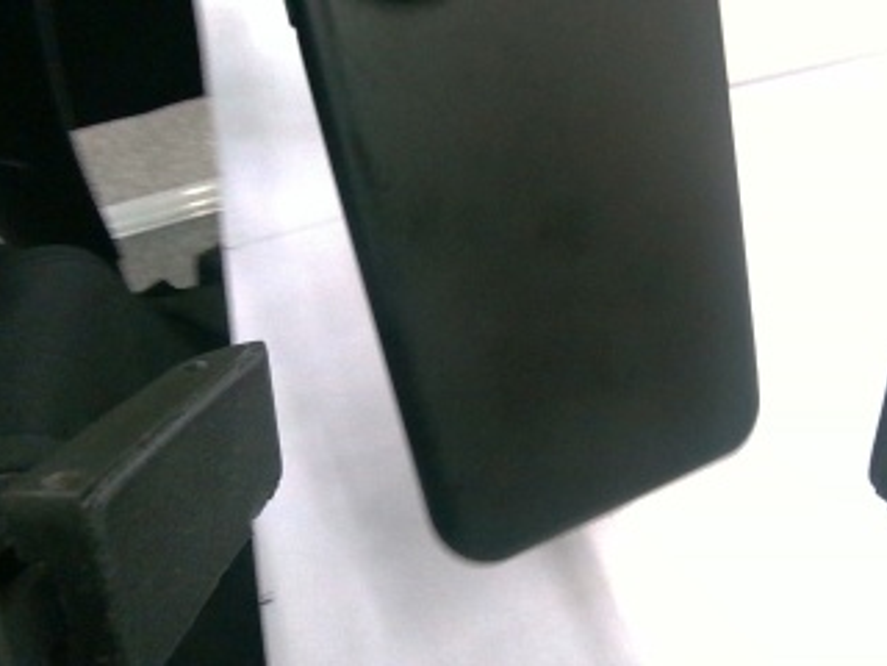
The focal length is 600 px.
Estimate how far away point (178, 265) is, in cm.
117.5
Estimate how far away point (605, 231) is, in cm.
10.9
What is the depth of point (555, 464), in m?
0.114
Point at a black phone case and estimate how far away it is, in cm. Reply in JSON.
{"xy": [525, 117], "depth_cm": 10.1}
